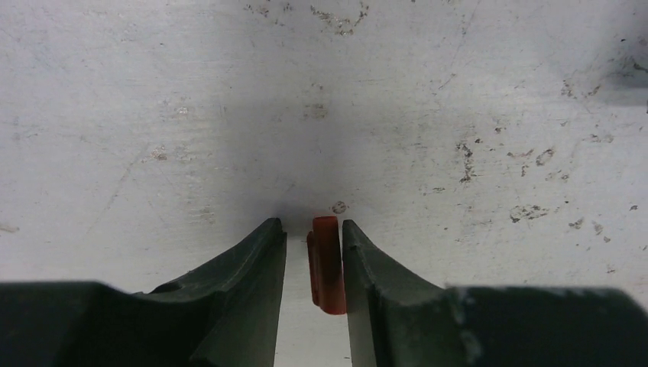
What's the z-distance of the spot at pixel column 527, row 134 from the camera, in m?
0.146 m
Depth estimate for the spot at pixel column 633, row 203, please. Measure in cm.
17.8 cm
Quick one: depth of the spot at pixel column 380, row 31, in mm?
115 mm
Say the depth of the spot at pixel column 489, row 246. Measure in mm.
179 mm
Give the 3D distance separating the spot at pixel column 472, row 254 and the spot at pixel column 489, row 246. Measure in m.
0.010 m
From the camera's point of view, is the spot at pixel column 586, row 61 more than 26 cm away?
no
